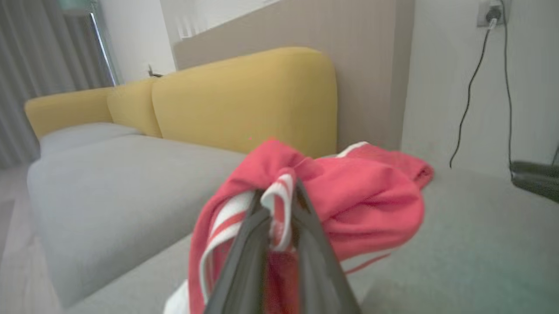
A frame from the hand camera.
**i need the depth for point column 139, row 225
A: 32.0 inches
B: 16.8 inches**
B: 16.8 inches

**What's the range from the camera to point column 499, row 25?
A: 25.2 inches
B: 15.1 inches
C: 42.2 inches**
A: 25.2 inches

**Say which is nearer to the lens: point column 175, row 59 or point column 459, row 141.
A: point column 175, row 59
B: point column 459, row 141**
B: point column 459, row 141

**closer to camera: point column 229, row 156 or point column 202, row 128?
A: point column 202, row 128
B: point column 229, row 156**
B: point column 229, row 156

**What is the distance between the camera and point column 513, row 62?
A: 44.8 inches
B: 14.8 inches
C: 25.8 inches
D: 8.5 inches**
C: 25.8 inches

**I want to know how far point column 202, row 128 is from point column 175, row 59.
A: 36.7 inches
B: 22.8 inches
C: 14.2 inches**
A: 36.7 inches

